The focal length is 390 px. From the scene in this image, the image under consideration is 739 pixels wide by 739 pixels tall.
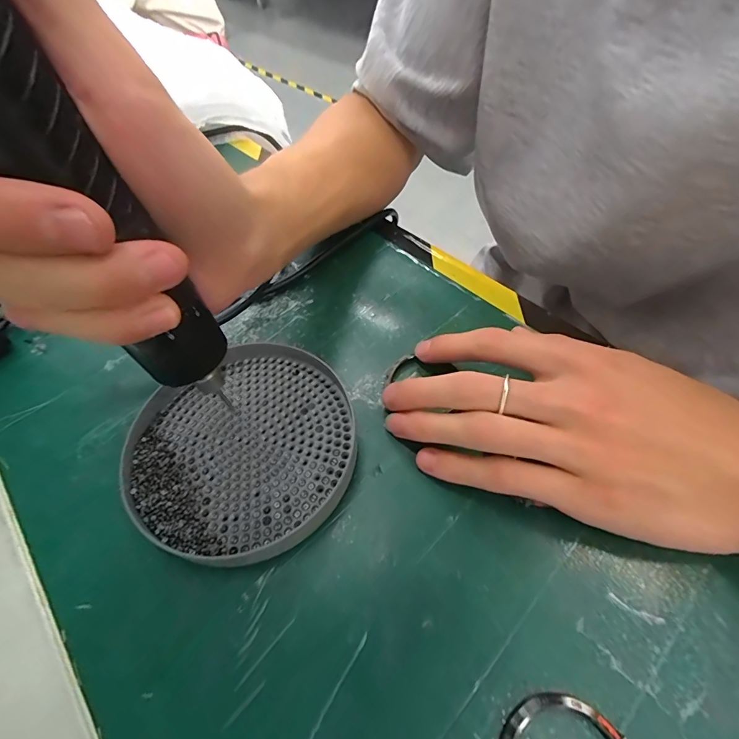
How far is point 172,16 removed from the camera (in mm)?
737

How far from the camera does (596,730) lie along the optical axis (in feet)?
0.455

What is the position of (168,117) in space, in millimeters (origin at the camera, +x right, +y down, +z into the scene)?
(-59, -73, 114)

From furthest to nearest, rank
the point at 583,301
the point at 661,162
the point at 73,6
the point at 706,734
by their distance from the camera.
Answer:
1. the point at 583,301
2. the point at 661,162
3. the point at 706,734
4. the point at 73,6

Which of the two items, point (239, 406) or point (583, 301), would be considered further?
point (583, 301)

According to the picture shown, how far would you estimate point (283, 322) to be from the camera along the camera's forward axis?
0.264m

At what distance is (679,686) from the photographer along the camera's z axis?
145 mm

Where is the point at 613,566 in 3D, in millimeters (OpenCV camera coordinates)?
(105, 85, 170)

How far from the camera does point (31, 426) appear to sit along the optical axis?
229mm

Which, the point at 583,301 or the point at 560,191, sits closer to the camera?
the point at 560,191

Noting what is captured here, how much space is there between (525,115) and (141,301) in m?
0.267

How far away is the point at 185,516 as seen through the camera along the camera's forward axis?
0.600ft

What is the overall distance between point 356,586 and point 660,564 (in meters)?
0.131

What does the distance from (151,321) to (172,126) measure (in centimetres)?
5.8

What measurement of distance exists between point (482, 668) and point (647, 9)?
0.296 meters

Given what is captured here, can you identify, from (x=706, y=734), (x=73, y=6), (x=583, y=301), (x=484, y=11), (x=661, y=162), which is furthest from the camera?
(x=583, y=301)

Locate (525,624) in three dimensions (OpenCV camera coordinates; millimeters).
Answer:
(63, 103, 159)

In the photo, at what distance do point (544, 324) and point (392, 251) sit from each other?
0.404ft

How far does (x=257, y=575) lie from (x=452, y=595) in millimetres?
86

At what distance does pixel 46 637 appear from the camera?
6.58 inches

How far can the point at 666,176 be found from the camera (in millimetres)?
189

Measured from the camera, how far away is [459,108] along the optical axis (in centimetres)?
30.4
